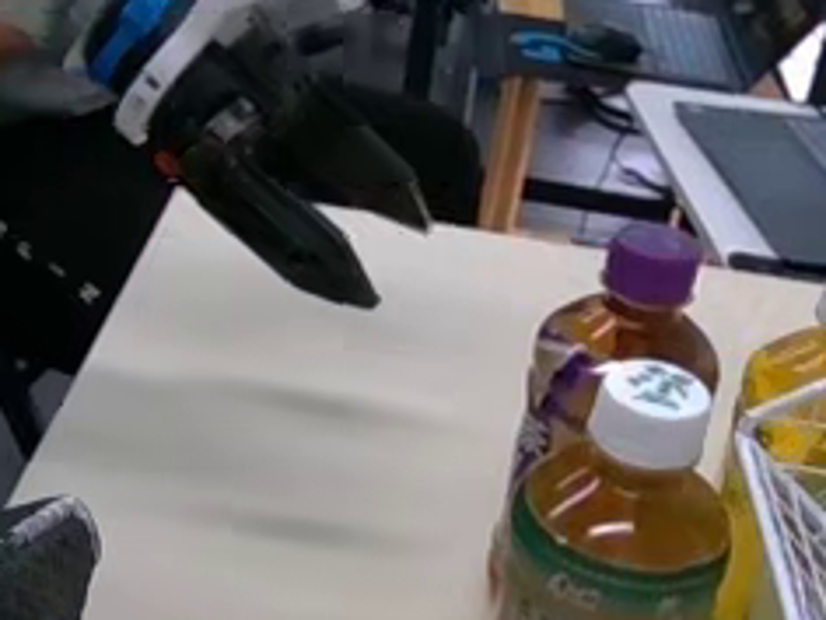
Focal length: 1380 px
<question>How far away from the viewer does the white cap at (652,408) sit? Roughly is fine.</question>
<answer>Approximately 35 cm</answer>
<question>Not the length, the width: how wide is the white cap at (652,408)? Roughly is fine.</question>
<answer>Approximately 3 cm</answer>
